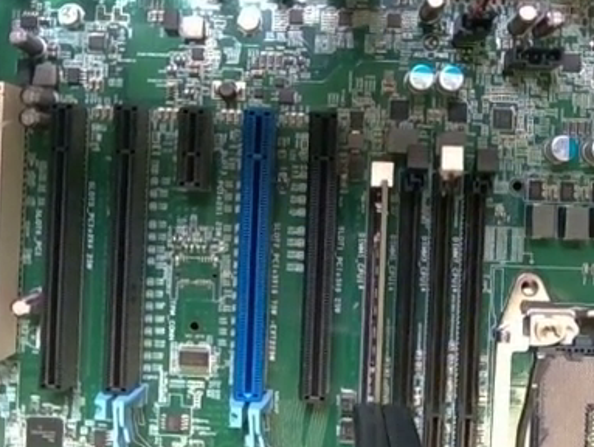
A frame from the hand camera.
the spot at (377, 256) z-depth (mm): 195
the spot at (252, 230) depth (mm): 188
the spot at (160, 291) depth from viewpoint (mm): 202
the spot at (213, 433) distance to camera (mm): 202
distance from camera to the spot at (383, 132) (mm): 195
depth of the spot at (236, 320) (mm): 193
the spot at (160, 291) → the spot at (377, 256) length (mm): 71
